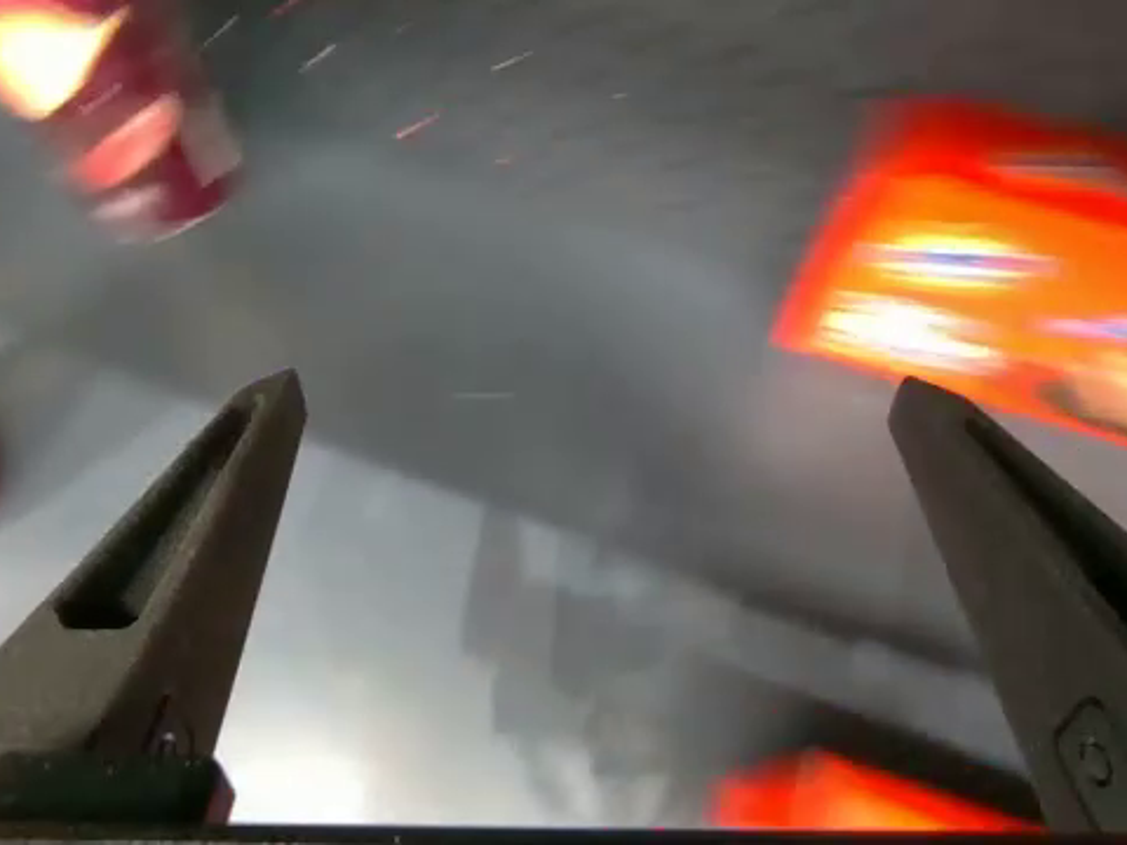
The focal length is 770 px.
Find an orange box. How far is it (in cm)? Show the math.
Position in the image: (1050, 268)
Edges: (1036, 416), (1109, 139)
Span in pixels = √((1109 - 1036)² + (416 - 139)²) = 286 px
True span ≈ 10.7 cm
Distance from the camera = focal length · true span / span in pixels = 770 · 10.7 / 286 = 28.8 cm
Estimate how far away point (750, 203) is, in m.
0.34
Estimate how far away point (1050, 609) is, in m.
0.09
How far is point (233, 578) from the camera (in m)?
0.10
